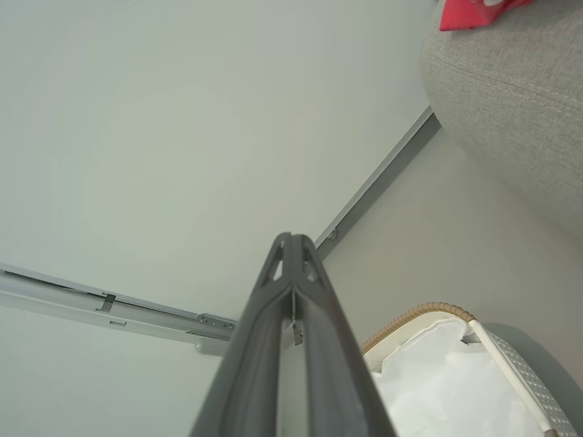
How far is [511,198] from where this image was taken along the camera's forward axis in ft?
1.656

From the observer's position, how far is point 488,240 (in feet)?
1.681

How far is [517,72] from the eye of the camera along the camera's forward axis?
8.09 inches

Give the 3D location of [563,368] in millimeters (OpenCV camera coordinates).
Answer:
(344, 189, 370)

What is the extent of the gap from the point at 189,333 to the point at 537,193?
802mm

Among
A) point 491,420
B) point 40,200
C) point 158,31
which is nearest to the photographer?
point 491,420

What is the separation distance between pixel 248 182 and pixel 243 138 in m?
0.103

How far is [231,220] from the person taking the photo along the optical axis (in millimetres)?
728

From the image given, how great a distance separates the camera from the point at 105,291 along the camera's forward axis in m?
0.785

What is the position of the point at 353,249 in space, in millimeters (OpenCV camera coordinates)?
(164, 82, 791)

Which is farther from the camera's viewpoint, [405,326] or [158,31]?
[158,31]

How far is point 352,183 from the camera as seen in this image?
2.387 ft

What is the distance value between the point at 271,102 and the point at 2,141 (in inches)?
20.09

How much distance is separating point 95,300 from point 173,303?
200mm

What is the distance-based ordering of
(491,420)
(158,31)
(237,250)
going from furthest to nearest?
(237,250), (158,31), (491,420)

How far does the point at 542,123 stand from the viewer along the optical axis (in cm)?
19.5

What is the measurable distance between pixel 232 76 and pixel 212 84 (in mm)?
42

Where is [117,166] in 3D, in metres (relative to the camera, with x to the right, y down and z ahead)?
(-0.359, -0.107, 0.600)

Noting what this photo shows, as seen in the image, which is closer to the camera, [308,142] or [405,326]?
[405,326]

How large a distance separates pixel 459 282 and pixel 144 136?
64.8cm

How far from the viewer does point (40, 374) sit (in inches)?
21.37

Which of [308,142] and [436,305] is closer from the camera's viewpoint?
[436,305]

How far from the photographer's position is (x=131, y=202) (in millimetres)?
654
